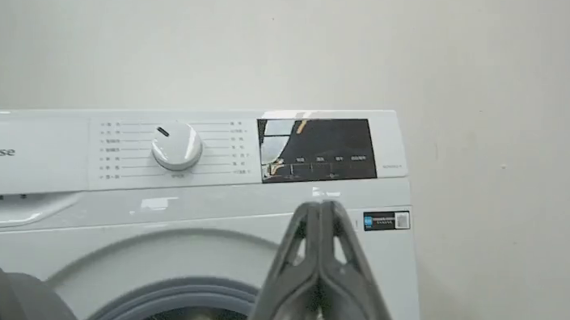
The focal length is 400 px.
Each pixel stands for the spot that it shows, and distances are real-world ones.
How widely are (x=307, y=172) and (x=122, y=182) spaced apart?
0.22 m

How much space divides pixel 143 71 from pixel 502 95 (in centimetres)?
101.8

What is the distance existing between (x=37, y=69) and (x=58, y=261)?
0.74 metres

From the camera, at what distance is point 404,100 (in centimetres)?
112.0

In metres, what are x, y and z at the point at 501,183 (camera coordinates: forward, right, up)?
(1.134, 0.654, -0.071)

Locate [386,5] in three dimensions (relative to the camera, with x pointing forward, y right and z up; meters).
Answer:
(1.141, 0.291, 0.443)

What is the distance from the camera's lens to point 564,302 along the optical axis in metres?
1.14

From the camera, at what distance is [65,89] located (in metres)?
1.02

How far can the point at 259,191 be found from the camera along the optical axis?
50.2 centimetres

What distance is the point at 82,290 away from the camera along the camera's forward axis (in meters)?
0.46

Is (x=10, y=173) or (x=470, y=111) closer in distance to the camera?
(x=10, y=173)

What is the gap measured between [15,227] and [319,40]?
859 mm

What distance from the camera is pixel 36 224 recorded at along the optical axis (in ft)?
1.51

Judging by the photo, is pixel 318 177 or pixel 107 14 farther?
pixel 107 14

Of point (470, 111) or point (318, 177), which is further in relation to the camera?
point (470, 111)

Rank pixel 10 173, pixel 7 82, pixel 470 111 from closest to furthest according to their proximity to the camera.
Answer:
1. pixel 10 173
2. pixel 7 82
3. pixel 470 111

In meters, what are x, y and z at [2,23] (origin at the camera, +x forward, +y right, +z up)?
(1.023, -0.673, 0.326)

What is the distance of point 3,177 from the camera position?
0.47 meters

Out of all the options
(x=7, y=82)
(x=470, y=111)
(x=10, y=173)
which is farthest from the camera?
(x=470, y=111)

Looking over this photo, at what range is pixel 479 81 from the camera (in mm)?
1153

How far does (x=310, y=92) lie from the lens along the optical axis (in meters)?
1.09

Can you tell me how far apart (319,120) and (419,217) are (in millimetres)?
676

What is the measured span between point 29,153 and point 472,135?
1.07 m
